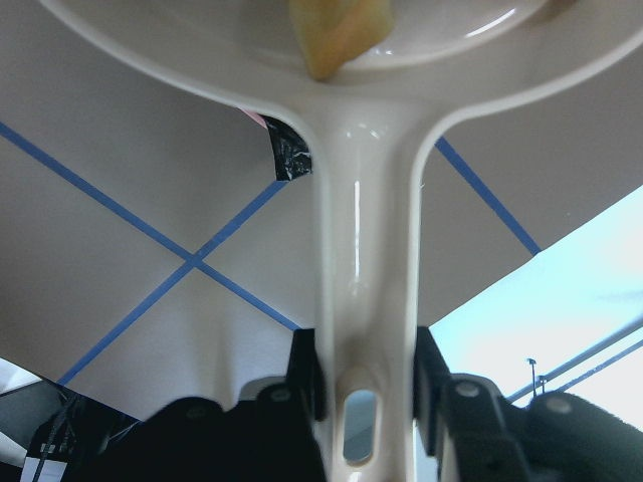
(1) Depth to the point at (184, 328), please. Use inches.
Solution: Roughly 19 in.
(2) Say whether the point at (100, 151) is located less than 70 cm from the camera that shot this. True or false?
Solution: True.
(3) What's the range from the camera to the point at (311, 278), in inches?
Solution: 18 in, roughly.
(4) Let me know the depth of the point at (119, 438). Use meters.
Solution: Around 0.63 m.
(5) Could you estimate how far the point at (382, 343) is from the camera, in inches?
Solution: The camera is 6 in from the point at (382, 343).
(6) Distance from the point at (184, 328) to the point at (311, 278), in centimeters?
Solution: Roughly 14 cm in a straight line.
